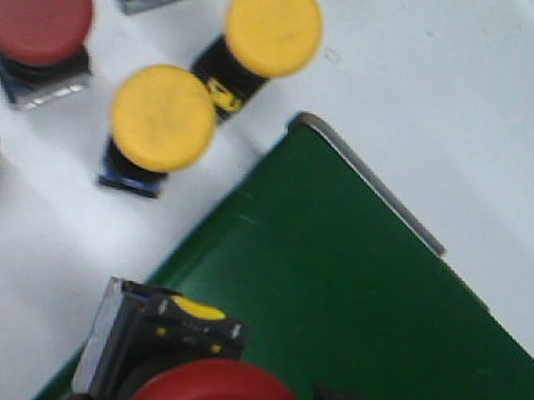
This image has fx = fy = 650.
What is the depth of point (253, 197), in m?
0.246
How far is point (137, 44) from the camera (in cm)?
30.4
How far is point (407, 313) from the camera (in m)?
0.258
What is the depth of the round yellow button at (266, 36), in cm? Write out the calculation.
Real size: about 3.6 cm
Edges: (225, 36), (320, 36)
Apparent size = 320 - 225 = 95 px
Distance from the camera = focal length * real size / apparent size = 650 * 3.6 / 95 = 24.6 cm
